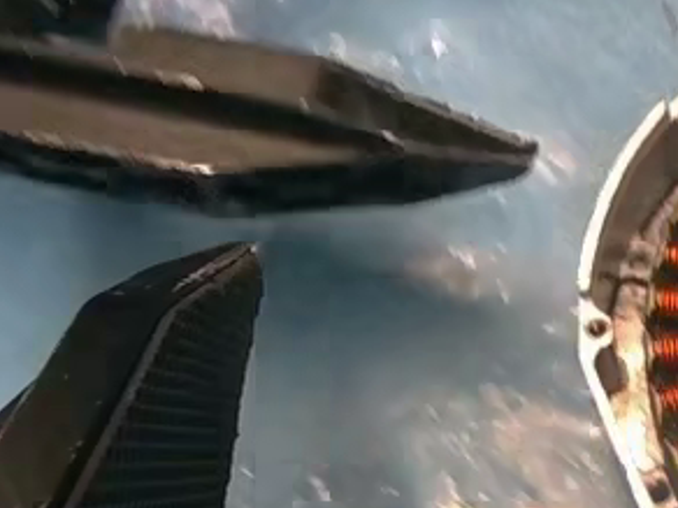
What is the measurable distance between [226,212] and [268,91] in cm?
2.0

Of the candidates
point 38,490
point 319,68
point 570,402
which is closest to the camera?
point 38,490

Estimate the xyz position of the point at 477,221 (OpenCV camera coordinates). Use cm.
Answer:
(2.5, -0.6, 16.1)

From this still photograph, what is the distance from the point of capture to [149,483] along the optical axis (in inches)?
2.99

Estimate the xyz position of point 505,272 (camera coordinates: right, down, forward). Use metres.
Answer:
(0.029, 0.003, 0.155)

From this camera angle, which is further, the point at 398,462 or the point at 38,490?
the point at 398,462

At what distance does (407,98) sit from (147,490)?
57mm

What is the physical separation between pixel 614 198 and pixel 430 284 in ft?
0.152

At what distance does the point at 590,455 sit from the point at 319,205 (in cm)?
5.9

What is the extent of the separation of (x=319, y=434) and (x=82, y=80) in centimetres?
7.0

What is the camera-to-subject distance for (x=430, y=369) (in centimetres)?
15.2

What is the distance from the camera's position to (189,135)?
0.111m

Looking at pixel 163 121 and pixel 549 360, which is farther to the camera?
pixel 549 360

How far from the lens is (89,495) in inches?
2.63

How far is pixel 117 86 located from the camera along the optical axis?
0.112 m

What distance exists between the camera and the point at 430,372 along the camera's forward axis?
0.152 m

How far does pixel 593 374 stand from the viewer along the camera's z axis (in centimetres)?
11.1

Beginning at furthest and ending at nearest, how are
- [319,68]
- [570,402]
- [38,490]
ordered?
[570,402], [319,68], [38,490]

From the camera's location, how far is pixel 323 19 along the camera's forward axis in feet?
0.630

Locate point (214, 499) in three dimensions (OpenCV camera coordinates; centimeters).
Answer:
(-1.1, 2.3, 9.2)

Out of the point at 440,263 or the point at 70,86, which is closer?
the point at 70,86

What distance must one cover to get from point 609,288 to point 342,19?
0.316 ft

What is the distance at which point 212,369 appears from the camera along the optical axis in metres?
0.091
